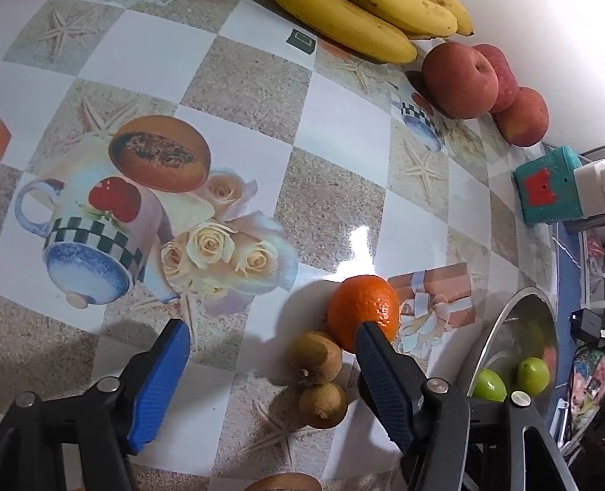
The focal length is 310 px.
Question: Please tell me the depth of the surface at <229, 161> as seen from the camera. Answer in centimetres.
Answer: From the viewpoint of this photo, the surface at <229, 161> is 15.0 cm away.

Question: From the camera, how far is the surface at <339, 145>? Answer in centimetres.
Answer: From where the picture was taken, the surface at <339, 145> is about 18.1 cm away.

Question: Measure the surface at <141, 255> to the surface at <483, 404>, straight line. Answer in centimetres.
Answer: Going straight from the surface at <141, 255> to the surface at <483, 404> covers 14.6 cm.

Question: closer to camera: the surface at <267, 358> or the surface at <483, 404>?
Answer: Of the surface at <483, 404> and the surface at <267, 358>, the one nearer the lens is the surface at <483, 404>.

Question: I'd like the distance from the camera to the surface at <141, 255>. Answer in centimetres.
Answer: From the lens, the surface at <141, 255> is about 12.6 cm away.

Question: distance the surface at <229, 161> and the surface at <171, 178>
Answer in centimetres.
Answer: A straight line from the surface at <229, 161> to the surface at <171, 178> would be 3.1 cm long.

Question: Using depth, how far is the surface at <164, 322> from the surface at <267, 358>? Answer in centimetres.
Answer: The 3D distance between the surface at <164, 322> and the surface at <267, 358> comes to 5.3 cm.

